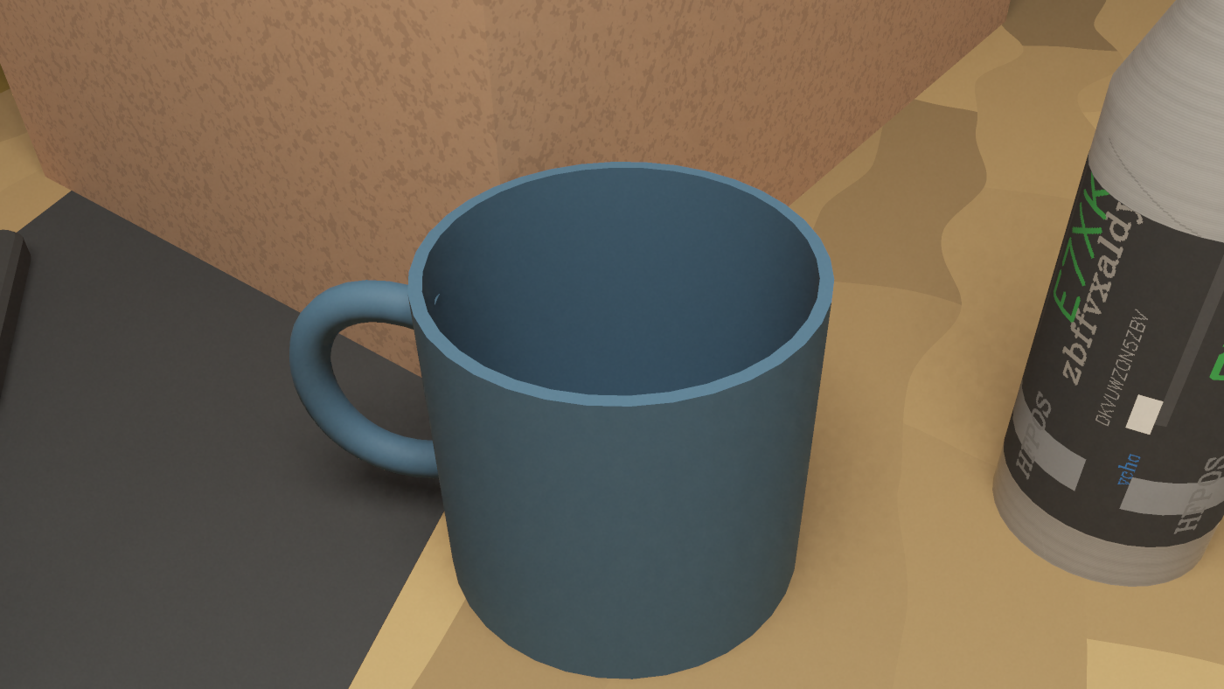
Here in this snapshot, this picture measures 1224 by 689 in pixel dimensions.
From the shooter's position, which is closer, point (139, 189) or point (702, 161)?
point (702, 161)

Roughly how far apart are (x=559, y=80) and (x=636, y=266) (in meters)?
0.052

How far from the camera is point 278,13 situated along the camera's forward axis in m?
0.282

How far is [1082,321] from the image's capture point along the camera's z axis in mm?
237

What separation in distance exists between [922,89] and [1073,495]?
27.6 centimetres

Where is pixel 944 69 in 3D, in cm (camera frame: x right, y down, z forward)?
(15.6, -12.9, 50.0)

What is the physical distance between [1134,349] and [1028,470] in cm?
5.1

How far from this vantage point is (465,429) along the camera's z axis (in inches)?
8.52

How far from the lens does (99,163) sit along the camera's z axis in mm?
400

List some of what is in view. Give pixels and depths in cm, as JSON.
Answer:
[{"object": "mug", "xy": [604, 481], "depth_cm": 20.8}]

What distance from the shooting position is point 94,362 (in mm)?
343

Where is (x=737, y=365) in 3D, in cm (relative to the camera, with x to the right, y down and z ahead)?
(3.4, 0.6, 28.6)

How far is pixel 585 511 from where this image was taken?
0.214 m

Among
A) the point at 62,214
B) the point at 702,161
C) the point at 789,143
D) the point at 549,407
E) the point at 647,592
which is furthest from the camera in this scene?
the point at 62,214

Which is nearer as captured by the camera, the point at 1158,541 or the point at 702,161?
the point at 1158,541

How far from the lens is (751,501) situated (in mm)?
224

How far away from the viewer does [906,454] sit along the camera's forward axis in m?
0.305

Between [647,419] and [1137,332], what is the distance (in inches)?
4.32
